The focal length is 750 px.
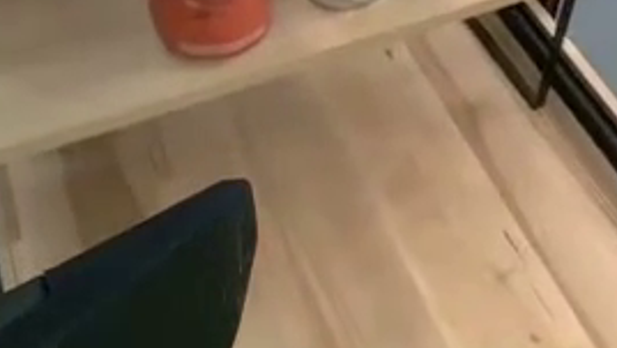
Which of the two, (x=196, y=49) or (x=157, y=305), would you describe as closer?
(x=157, y=305)

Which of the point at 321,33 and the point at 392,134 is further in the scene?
the point at 392,134

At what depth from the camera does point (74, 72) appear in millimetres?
434

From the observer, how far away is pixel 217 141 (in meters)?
0.588

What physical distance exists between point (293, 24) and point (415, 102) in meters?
0.182

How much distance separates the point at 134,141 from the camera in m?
0.591

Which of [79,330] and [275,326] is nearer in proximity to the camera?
[79,330]

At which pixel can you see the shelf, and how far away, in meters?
(72,63), 0.439 meters

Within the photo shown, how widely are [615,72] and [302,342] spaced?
149.1cm

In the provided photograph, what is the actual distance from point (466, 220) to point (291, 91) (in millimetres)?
178

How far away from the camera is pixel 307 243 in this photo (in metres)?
0.536

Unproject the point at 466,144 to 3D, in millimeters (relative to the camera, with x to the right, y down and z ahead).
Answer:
(123, -23, 576)

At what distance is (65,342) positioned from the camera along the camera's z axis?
0.071m

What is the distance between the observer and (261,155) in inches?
22.81

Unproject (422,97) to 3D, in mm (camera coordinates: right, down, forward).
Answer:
(93, -62, 605)

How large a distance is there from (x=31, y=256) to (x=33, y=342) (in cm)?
49.7

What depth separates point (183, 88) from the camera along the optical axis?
1.396 ft

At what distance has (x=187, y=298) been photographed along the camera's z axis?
0.091 metres
